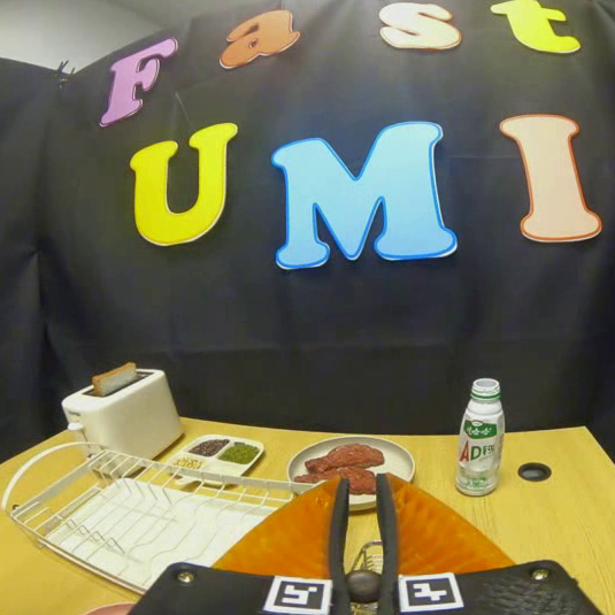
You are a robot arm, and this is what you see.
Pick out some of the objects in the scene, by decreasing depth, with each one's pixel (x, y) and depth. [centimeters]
- yellow letter: [158, 224], 75.9 cm
- blue letter: [398, 173], 62.9 cm
- pink letter: [559, 212], 59.1 cm
- white toaster: [140, 419], 59.0 cm
- brown meat: [346, 455], 58.8 cm
- round plate: [398, 461], 57.6 cm
- bread slice: [104, 384], 56.9 cm
- white bottle: [482, 432], 44.3 cm
- white dish rack: [123, 519], 40.3 cm

